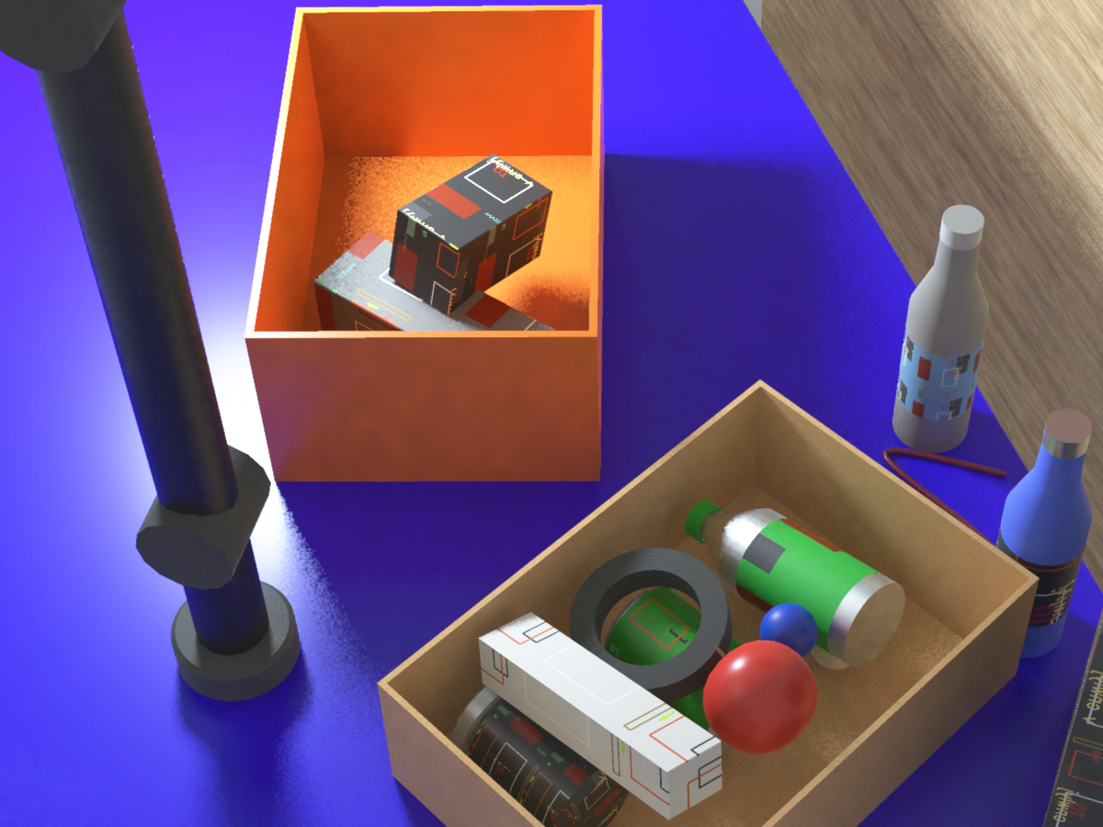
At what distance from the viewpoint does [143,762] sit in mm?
1543

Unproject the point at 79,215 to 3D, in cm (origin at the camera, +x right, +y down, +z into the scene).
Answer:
(-27.2, -11.4, 123.5)

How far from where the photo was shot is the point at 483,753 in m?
1.465

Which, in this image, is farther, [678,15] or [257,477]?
[678,15]

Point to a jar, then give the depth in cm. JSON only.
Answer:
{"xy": [535, 765], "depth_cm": 144.3}

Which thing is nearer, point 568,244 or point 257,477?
point 257,477

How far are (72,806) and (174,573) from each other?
195mm

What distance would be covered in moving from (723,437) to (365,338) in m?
0.277

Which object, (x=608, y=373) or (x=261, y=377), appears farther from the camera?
(x=608, y=373)

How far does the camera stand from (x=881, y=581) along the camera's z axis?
4.891 feet

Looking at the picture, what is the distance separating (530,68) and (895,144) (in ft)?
3.212

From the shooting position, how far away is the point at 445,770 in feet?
4.706

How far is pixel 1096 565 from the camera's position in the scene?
2460 mm

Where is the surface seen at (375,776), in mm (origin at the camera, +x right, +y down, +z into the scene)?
(-126, 260, 1529)

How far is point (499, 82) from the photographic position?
1873mm

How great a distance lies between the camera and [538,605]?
1535 mm

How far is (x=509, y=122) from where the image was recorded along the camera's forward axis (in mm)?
1909

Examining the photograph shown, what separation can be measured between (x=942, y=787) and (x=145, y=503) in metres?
0.655
